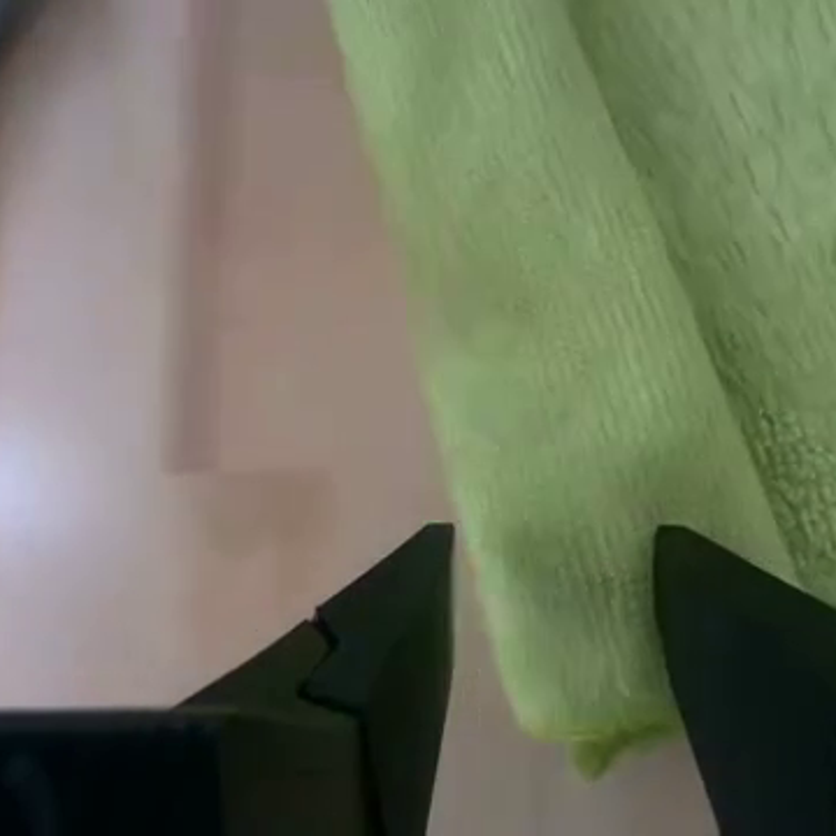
Operator: For the fingers to point straight at the lime green microfiber towel located at x=809, y=231, how much horizontal and vertical travel is needed?
[a] 0.042 metres left / 0.043 metres up [b] 0.042 metres left / 0.043 metres down [c] 0.042 metres right / 0.043 metres up [d] 0.042 metres right / 0.043 metres down
Robot: c
Operator: How far must you still advance to be level with the lime green microfiber towel located at x=809, y=231?
Robot: 0.029 metres
